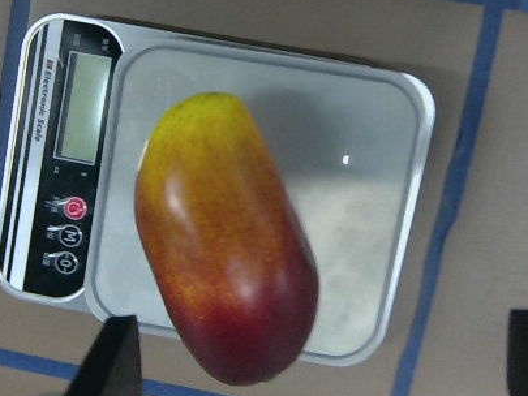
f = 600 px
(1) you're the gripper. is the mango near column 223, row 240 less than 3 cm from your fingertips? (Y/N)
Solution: N
